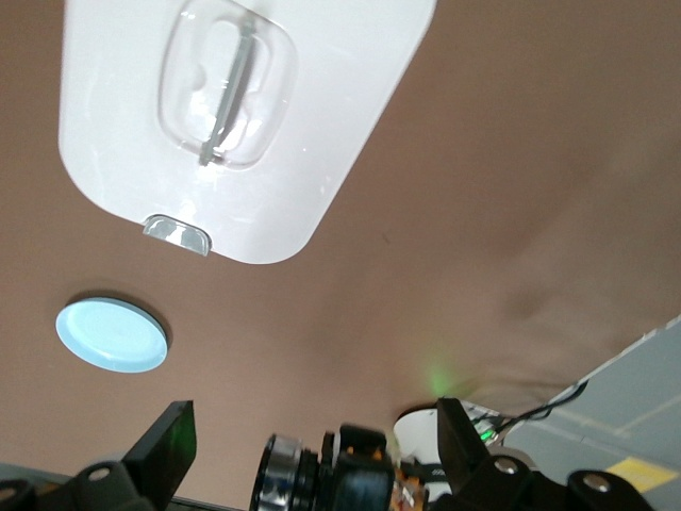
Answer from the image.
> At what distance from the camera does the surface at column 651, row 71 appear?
453 millimeters
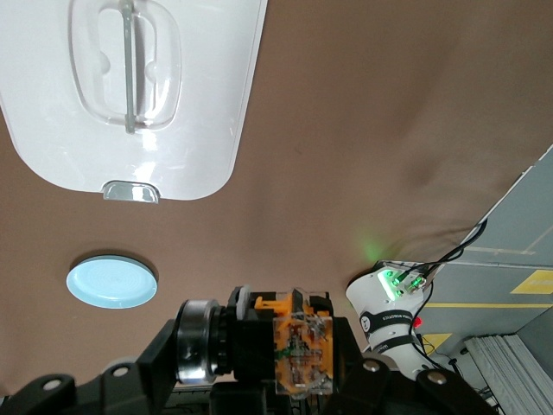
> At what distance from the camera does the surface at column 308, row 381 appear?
131 millimeters
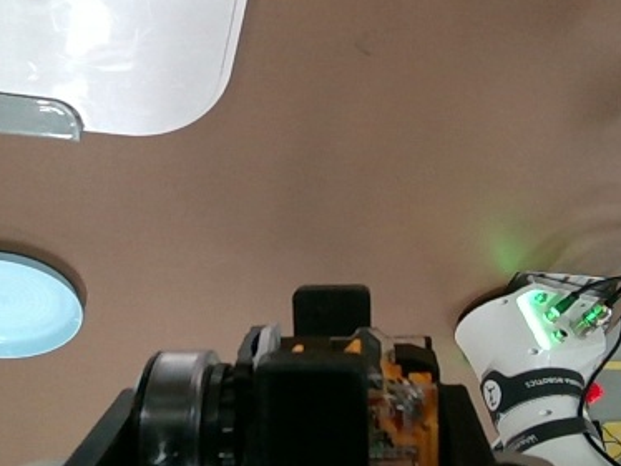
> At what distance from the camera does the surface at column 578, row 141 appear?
679 millimeters
